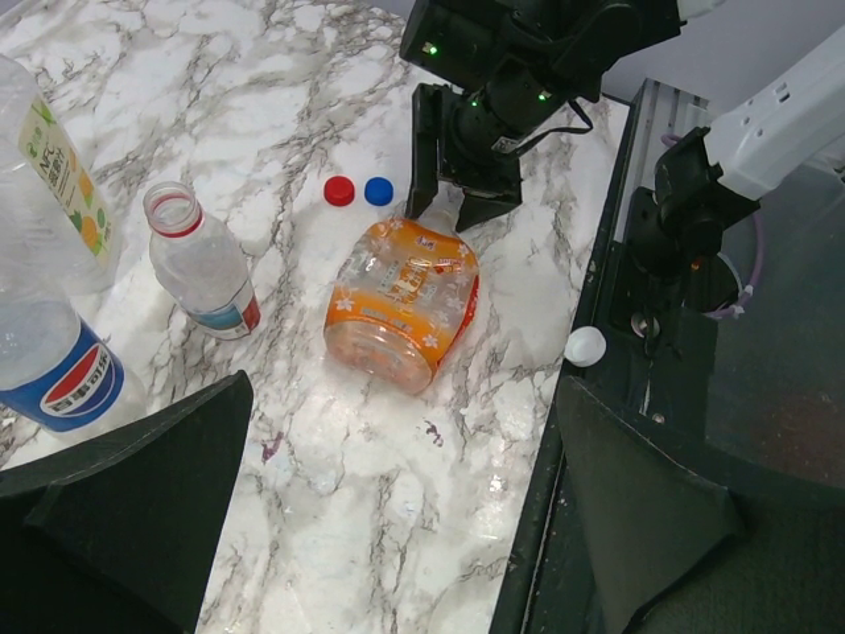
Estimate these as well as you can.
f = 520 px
Slicing the image top to bottom at a point between the tall bottle at [198, 258] and the red cap at [338, 190], would the tall bottle at [198, 258] be in the right or left half?
left
Does nudging the tall bottle at [198, 258] on its right side, as the camera sees it, move it closer or farther, relative to the pepsi bottle at [62, 379]?
closer
For the blue cap at [379, 188] and the tall bottle at [198, 258] to be equally far from the camera by moving only the blue cap at [379, 188], should the blue cap at [379, 188] go toward the camera or away from the camera?
toward the camera
Discarding the one that sits lower in the picture, which of the pepsi bottle at [62, 379] or the blue cap at [379, 188] is kept?
the blue cap
